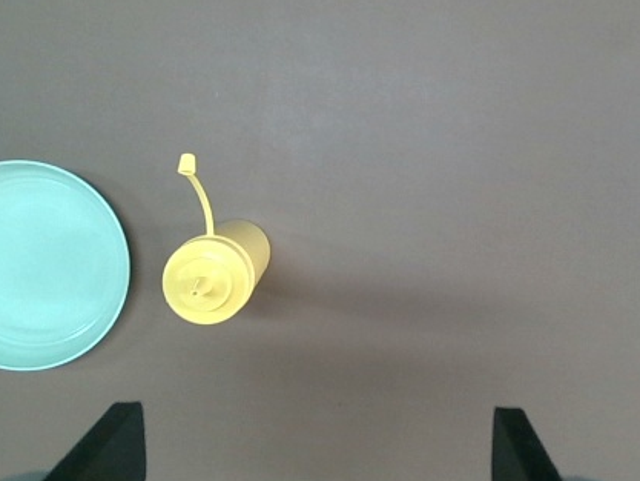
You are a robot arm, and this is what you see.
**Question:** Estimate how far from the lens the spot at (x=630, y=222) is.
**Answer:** It's 0.581 m away.

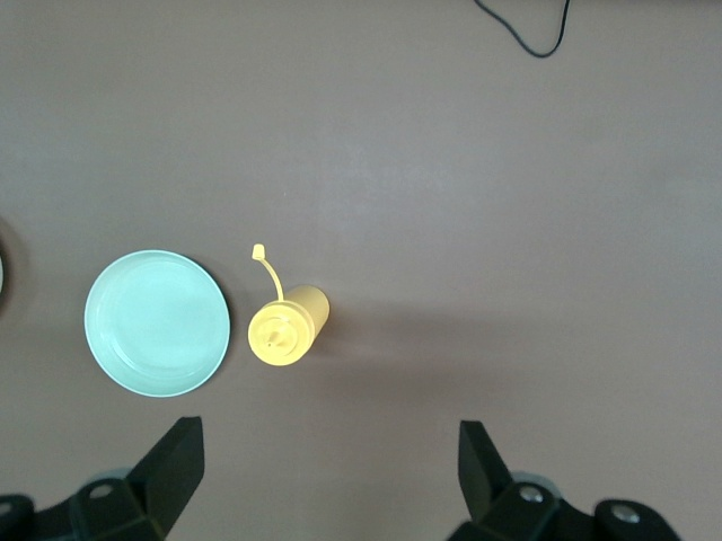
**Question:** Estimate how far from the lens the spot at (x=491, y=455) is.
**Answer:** It's 0.123 m away.

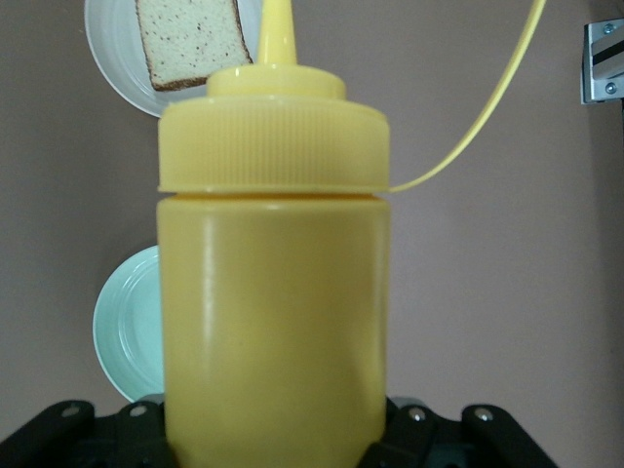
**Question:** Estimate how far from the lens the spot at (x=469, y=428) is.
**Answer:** It's 0.099 m away.

